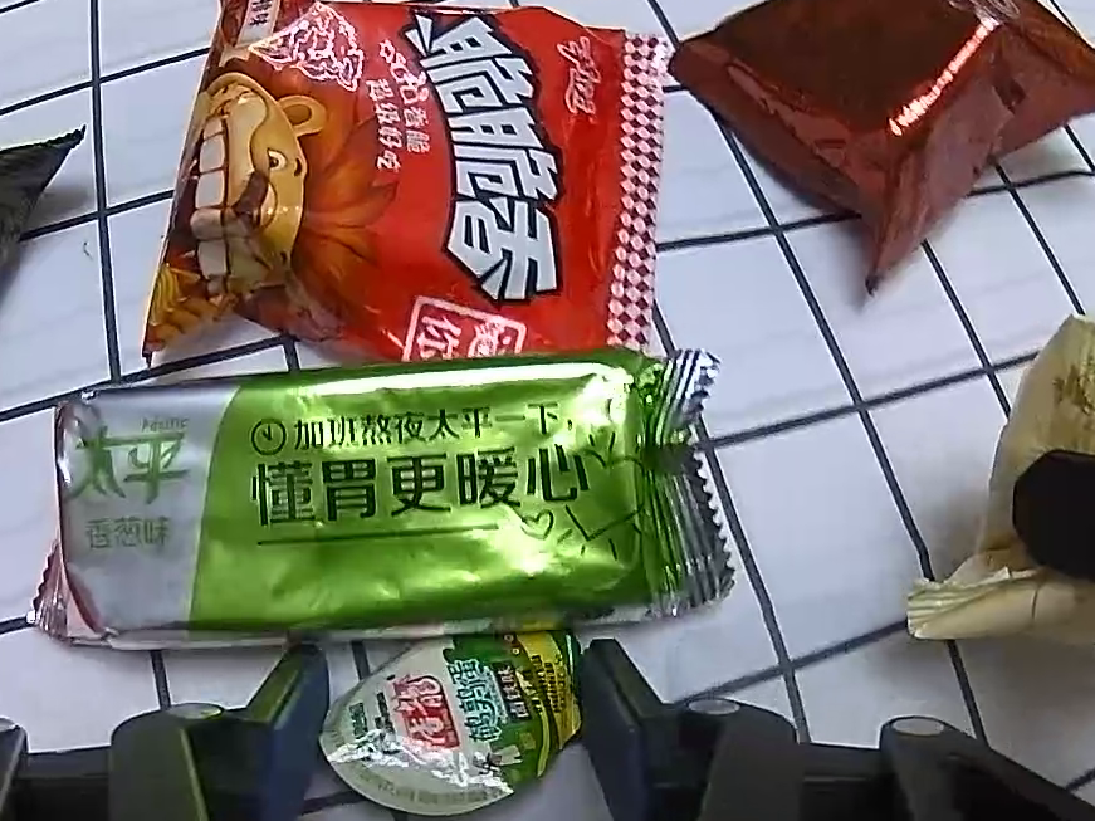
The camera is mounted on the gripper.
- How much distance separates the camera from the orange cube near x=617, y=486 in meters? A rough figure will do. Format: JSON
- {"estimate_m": null}
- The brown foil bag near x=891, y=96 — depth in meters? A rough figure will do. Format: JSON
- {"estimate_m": 0.18}
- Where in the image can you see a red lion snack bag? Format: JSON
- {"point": [414, 184]}
